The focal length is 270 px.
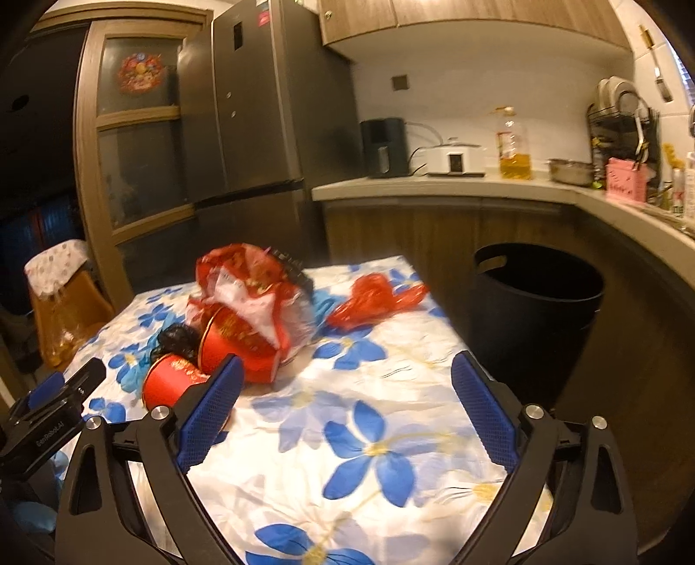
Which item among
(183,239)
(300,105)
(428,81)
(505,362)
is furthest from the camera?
(183,239)

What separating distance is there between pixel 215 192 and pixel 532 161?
1.573 meters

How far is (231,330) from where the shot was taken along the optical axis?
0.878ft

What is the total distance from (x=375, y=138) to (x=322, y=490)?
128.3 cm

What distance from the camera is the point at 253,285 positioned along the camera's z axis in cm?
27.8

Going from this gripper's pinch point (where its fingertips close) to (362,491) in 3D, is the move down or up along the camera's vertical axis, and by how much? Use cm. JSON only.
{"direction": "down", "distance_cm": 13.0}

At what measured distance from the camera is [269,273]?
305mm

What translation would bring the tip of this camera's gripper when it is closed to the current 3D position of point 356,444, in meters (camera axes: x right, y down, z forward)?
(0.009, 0.107, 0.081)

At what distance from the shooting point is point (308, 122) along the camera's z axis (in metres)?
0.943

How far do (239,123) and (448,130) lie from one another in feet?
3.295

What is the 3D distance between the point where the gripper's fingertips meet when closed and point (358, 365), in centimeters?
18.2

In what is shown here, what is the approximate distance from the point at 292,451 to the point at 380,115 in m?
1.535

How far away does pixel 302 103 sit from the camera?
0.882m

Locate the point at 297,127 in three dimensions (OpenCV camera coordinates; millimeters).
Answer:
(-183, -600, 891)

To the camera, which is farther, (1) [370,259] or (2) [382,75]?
(2) [382,75]

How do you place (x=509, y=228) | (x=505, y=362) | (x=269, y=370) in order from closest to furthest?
1. (x=269, y=370)
2. (x=505, y=362)
3. (x=509, y=228)

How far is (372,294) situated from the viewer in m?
0.368

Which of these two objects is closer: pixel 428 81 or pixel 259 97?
pixel 259 97

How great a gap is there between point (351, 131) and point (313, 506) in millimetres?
1484

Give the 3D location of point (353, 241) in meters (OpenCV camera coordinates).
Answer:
(0.030, -0.171, 1.061)

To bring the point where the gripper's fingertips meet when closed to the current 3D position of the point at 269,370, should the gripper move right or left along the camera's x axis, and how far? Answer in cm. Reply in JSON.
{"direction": "left", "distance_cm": 8.0}

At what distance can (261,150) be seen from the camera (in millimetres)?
905

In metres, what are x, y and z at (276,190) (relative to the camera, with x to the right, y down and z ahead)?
(-0.267, -0.358, 0.962)

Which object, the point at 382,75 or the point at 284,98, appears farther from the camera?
the point at 382,75

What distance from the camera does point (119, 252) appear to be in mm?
921

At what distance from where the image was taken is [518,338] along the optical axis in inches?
10.94

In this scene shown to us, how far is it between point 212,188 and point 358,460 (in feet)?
4.185
